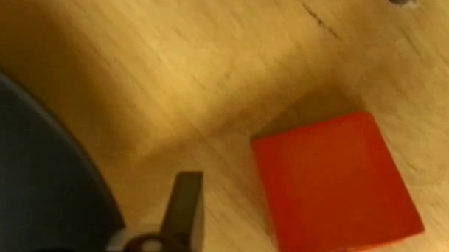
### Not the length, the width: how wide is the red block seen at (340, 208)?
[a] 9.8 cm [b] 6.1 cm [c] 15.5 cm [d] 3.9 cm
d

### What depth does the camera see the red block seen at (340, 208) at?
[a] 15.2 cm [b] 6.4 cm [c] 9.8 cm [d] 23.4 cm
a

